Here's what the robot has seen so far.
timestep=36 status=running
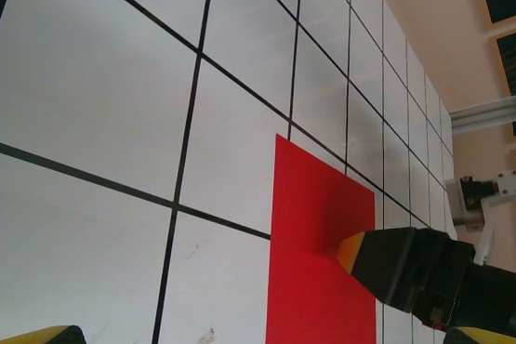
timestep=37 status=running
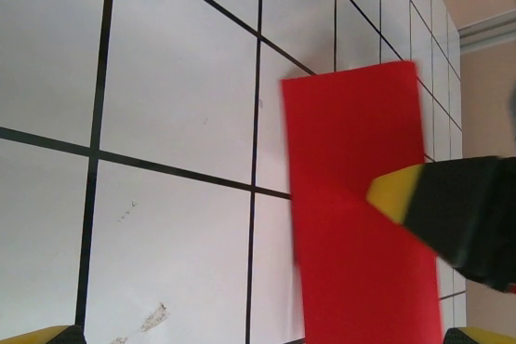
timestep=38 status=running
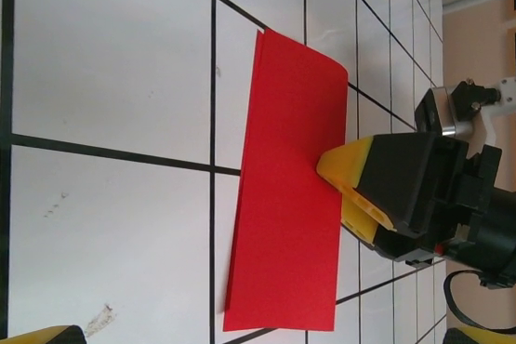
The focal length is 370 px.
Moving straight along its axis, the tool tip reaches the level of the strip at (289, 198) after 0.161 meters.
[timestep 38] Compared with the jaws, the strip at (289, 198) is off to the right.
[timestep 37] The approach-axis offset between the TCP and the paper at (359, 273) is 0.130 meters.
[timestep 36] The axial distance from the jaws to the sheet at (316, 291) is 0.176 meters.
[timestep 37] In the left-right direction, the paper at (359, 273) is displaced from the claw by 0.064 meters to the right.
